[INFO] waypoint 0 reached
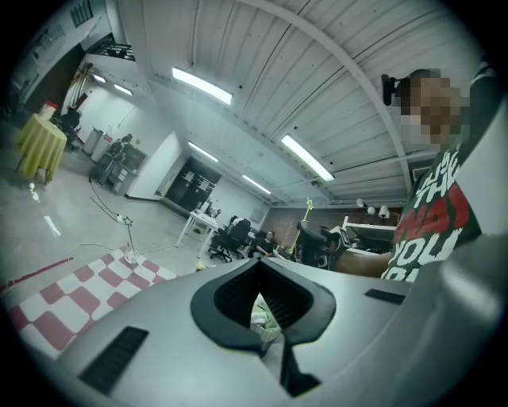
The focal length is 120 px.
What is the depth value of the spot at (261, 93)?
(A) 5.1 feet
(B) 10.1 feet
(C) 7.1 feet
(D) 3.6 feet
A

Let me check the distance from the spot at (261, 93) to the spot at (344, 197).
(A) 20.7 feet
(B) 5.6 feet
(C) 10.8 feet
C

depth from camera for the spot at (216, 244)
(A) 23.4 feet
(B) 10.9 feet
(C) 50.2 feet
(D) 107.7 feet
B

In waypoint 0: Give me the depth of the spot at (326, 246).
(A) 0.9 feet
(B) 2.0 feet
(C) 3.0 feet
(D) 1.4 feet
A

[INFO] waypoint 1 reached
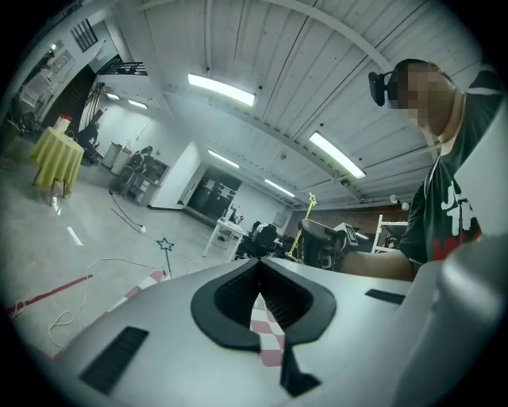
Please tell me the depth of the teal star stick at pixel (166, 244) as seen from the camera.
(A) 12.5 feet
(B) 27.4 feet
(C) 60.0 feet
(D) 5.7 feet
D

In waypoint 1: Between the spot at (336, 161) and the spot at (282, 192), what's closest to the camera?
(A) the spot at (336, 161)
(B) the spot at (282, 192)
A

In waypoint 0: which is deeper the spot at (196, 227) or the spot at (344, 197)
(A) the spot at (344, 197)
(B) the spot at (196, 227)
B

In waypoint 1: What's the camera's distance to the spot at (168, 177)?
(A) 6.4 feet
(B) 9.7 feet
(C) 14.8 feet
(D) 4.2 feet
B

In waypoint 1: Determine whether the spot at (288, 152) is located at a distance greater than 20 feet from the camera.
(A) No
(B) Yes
A

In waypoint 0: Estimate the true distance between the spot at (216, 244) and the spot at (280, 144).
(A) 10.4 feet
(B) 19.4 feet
A

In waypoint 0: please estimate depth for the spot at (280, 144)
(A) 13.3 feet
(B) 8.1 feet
B

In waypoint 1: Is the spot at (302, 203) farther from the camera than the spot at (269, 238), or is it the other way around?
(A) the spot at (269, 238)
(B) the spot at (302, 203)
B

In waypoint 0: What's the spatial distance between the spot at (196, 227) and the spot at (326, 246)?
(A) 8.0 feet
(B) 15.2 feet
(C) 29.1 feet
B

